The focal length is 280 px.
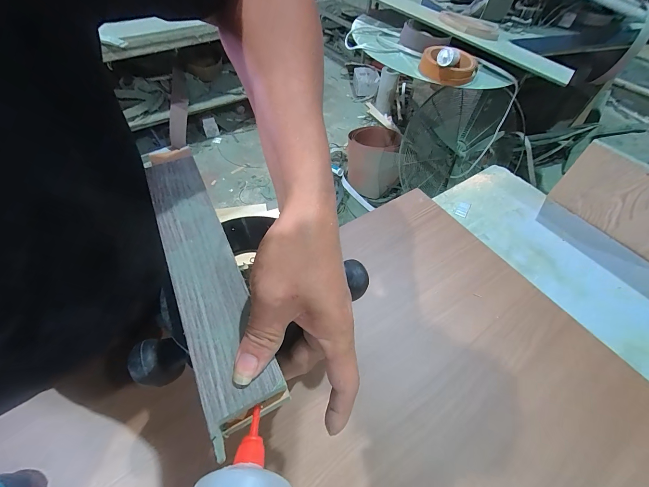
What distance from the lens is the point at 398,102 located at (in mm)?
2130

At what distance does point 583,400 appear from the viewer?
46.1 cm

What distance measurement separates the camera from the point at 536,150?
6.802 ft

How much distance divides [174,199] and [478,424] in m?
0.521

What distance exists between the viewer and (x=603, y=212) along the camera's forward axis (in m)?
0.723

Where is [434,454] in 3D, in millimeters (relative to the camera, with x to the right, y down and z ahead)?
(157, 302, 406)

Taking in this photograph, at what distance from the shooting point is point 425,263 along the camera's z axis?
1.984ft

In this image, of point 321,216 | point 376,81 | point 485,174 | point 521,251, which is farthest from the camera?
point 376,81

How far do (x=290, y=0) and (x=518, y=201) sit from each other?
82.2 centimetres

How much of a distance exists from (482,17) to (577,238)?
1.255 m

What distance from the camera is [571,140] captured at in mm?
1974

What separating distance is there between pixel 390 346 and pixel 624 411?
14.71 inches

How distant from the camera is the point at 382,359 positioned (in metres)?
0.491

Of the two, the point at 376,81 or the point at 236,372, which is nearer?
the point at 236,372

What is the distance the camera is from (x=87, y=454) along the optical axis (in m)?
0.403

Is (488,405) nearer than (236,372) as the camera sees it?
No

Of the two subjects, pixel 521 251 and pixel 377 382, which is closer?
pixel 377 382

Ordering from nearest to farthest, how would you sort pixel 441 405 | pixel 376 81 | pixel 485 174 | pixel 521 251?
pixel 441 405
pixel 521 251
pixel 485 174
pixel 376 81

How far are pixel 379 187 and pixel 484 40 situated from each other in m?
0.833

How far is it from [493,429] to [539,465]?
6.8 cm

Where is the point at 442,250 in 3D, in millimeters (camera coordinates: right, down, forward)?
(260, 16, 626)

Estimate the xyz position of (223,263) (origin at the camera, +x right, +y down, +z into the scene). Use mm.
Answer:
(-87, 17, 245)

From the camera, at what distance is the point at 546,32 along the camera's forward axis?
144.6cm
